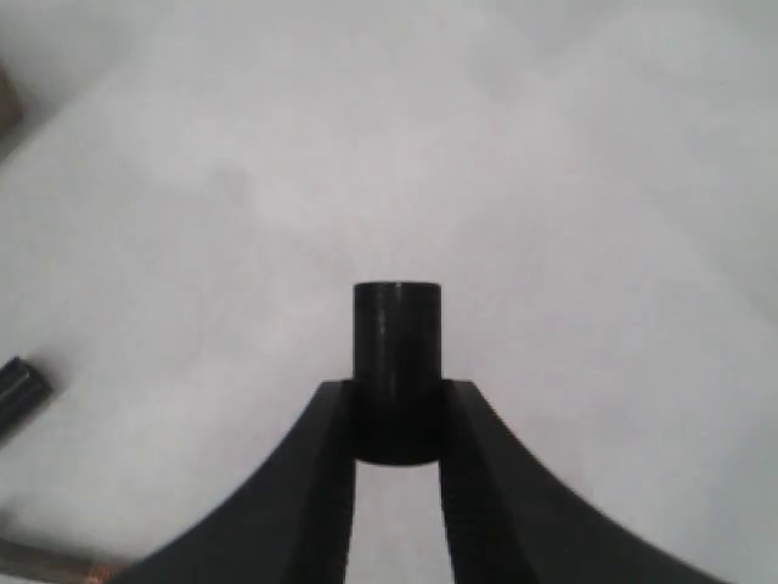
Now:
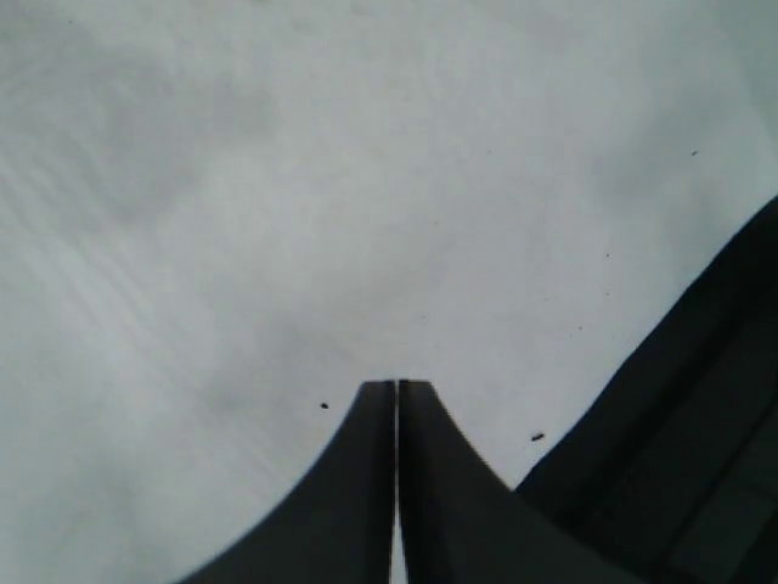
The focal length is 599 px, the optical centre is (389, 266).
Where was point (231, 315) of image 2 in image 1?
out of view
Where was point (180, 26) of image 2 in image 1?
out of view
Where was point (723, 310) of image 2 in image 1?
out of view
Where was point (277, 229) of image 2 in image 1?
out of view
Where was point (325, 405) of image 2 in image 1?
out of view
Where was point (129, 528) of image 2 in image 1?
out of view
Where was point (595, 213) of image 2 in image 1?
out of view
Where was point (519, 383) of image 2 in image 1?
out of view
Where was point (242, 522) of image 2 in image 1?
out of view
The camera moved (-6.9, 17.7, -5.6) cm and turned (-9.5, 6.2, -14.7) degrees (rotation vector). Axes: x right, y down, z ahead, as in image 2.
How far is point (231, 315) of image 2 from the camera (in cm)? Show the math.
Same point in image 1: out of view, so can't triangulate
Depth by eye ≈ 27.4 cm
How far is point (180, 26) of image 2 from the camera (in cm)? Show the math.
Same point in image 1: out of view, so can't triangulate
Depth by eye ≈ 25.5 cm
